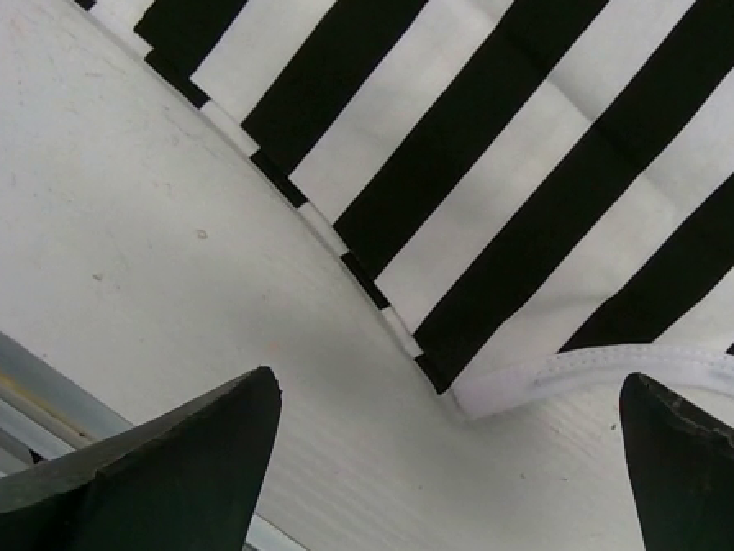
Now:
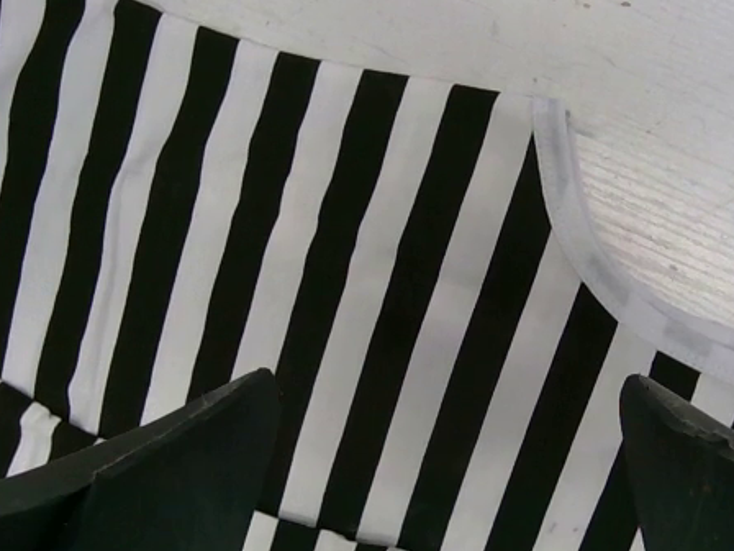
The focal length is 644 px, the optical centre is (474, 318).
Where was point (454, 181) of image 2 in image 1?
out of view
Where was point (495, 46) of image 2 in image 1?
out of view
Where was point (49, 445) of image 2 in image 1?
out of view
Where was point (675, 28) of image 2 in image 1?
out of view
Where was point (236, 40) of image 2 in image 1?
out of view
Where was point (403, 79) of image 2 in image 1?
out of view
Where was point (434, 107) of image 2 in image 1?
out of view
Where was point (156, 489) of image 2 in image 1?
on the gripper
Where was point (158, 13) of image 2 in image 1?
out of view
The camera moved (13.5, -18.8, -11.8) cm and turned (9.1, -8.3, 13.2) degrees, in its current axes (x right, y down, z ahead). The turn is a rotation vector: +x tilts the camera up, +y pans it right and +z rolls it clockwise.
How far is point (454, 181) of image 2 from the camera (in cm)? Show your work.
Same point in image 1: out of view, so can't triangulate
Depth by eye ≈ 26.7 cm
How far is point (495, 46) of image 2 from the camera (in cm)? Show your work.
Same point in image 1: out of view, so can't triangulate
Depth by eye ≈ 25.9 cm
